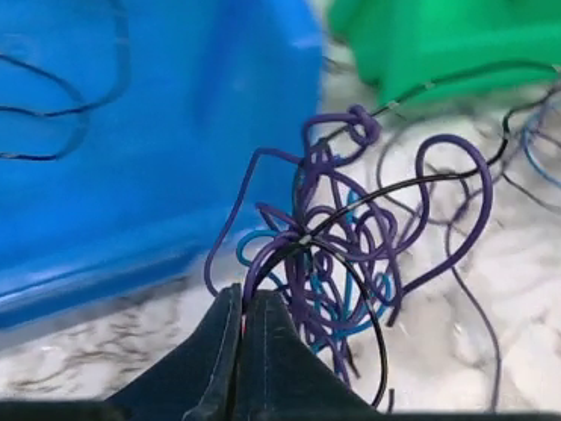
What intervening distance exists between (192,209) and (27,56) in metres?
0.095

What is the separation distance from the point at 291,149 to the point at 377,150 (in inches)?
4.48

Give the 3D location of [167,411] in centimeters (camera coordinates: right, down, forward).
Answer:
(-1.4, 2.5, 7.3)

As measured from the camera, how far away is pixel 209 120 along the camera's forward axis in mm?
241

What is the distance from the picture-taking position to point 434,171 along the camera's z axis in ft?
0.964

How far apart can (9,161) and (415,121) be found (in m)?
0.188

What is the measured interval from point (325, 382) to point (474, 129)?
249mm

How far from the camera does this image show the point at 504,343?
27.7 cm

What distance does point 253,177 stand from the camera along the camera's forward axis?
204mm

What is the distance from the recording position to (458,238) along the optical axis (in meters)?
0.286

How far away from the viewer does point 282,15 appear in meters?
0.160

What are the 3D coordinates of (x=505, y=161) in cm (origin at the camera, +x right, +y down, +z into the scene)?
(11.6, -2.5, 30.7)

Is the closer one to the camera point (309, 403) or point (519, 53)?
point (309, 403)

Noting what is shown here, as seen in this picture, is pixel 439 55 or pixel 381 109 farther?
pixel 381 109

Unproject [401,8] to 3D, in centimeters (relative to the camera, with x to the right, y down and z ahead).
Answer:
(4.8, -8.0, 23.6)

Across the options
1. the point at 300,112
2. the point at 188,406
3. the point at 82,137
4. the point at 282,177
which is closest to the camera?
the point at 188,406

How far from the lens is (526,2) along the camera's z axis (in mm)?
316

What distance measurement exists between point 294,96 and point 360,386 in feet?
0.460

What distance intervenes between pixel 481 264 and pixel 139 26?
19.5cm

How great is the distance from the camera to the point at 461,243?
11.25 inches

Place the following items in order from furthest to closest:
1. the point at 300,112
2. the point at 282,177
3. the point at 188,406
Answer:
the point at 282,177 > the point at 300,112 > the point at 188,406

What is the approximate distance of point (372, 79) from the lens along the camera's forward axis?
289 mm

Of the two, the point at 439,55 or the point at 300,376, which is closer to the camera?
the point at 300,376
